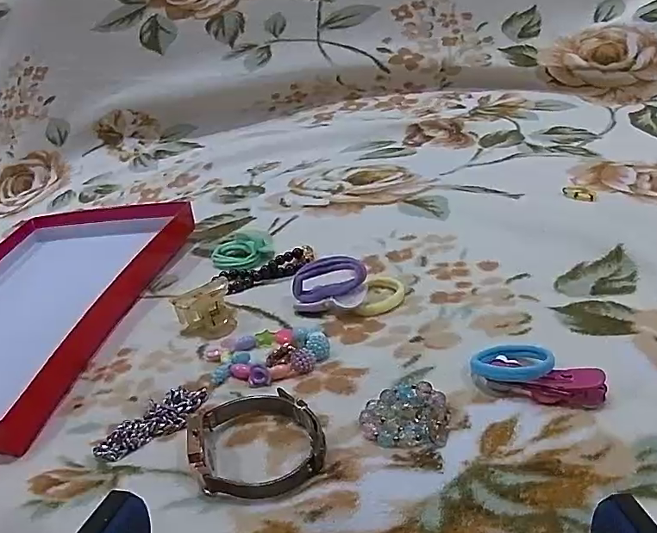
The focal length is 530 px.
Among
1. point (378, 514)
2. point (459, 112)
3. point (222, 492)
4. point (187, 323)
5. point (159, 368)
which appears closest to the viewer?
point (378, 514)

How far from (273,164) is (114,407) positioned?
38.1cm

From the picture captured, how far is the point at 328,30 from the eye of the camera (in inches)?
26.87

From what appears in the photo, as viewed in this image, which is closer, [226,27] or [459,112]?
[459,112]

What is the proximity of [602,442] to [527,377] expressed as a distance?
46mm

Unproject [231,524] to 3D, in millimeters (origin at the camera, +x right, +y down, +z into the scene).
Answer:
(-40, 100, 189)

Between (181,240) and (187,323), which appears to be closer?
(187,323)

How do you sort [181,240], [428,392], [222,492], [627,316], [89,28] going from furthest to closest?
[89,28] → [181,240] → [627,316] → [428,392] → [222,492]

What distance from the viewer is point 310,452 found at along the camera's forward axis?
212mm

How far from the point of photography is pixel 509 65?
25.34 inches

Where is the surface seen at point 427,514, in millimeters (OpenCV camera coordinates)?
(36, 92, 179)

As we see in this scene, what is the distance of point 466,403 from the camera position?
232 millimetres

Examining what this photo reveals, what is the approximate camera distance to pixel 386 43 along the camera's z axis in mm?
675

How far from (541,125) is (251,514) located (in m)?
0.550

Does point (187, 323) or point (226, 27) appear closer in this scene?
point (187, 323)

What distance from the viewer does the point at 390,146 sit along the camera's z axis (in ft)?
1.943

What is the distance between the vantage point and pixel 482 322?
0.949ft

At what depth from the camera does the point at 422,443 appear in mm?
213

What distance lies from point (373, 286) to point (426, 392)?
0.124 metres

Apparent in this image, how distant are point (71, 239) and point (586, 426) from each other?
51.2 cm

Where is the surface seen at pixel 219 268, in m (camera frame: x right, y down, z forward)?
(-0.088, 0.000, 0.424)

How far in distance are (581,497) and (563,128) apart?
0.506 metres

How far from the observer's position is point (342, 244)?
40.9 centimetres
